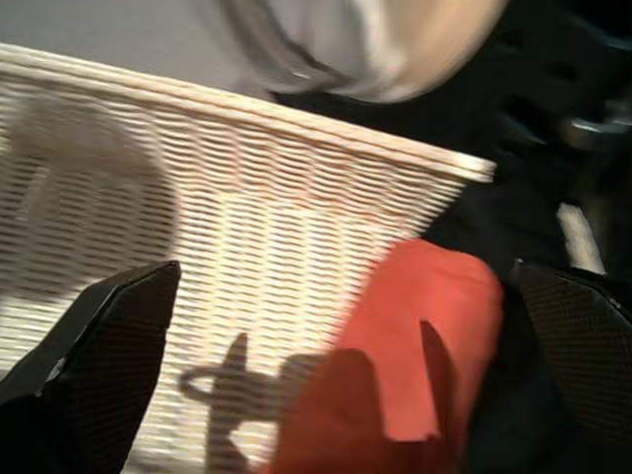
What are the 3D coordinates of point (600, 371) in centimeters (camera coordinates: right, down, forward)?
(5.6, 2.7, 7.6)

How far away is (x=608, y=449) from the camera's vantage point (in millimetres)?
74

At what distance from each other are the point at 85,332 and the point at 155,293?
2.5cm

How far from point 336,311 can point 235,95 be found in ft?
0.432

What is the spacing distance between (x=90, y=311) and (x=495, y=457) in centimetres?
17.2

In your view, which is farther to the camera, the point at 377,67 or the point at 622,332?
the point at 377,67

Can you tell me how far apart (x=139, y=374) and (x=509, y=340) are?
0.528ft

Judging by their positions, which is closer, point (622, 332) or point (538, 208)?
point (622, 332)

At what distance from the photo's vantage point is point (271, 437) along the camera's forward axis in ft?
0.633

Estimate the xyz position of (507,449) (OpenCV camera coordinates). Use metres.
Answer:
(0.083, 0.092, 0.167)

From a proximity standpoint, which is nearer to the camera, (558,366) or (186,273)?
(558,366)

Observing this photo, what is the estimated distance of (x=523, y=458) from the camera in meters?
0.165

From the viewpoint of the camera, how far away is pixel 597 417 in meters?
0.078

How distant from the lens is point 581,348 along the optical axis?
0.267 ft

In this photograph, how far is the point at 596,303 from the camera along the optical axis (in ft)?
0.253

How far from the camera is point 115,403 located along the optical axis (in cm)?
7.2

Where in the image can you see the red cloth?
[425, 326]

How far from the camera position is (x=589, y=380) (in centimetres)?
7.9
